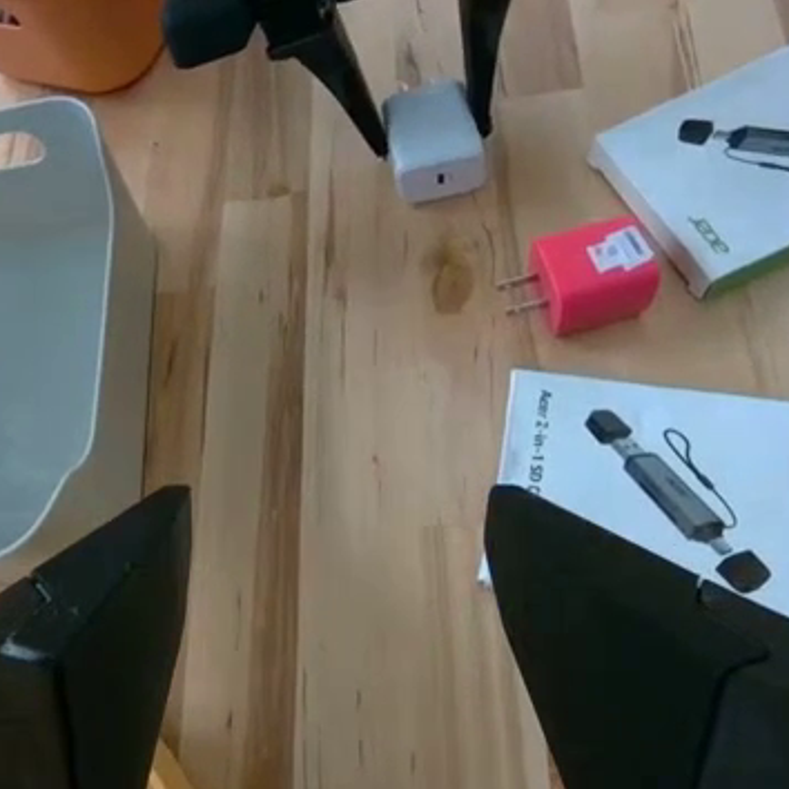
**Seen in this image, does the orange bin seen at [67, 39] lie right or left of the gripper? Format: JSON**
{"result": "left"}

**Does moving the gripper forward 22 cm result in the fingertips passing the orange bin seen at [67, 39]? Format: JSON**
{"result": false}

